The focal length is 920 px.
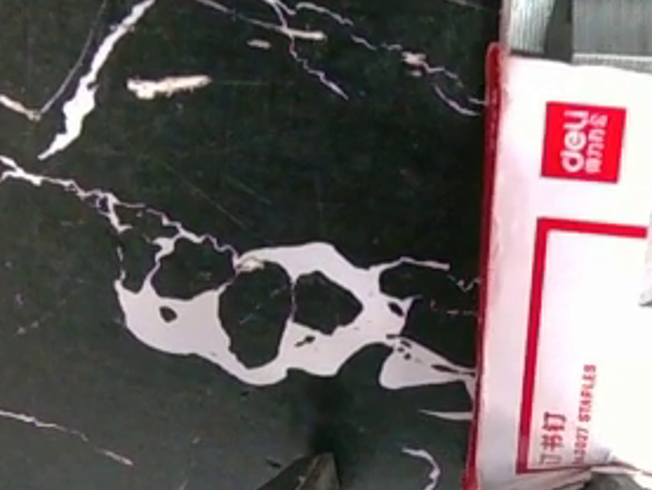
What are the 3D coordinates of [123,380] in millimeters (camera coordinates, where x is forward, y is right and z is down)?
(151, -32, 22)

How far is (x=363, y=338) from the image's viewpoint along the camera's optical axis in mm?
142

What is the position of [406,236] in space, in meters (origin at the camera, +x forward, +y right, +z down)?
(0.136, 0.012, -0.001)

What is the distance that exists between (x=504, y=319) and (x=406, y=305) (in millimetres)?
19

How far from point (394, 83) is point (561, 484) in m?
0.06

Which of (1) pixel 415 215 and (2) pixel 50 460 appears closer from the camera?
(1) pixel 415 215

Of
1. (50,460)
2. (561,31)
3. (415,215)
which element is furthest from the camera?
(50,460)

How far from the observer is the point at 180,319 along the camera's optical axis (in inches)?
5.75

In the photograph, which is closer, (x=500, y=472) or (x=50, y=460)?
(x=500, y=472)

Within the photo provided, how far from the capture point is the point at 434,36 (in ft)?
0.41

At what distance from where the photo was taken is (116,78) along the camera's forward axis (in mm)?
135

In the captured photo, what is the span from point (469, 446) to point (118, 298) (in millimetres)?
58

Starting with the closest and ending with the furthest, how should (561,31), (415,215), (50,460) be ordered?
1. (561,31)
2. (415,215)
3. (50,460)

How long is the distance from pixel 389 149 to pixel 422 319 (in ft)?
0.09

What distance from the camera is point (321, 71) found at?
13.0cm

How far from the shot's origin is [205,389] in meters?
0.15

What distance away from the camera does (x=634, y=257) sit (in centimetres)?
11.8

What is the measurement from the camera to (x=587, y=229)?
11.8 centimetres

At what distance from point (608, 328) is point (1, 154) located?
90mm

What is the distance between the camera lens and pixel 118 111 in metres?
0.14

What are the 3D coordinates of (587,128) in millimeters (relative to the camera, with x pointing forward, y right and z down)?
(113, 33, -15)

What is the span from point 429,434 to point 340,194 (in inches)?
1.64
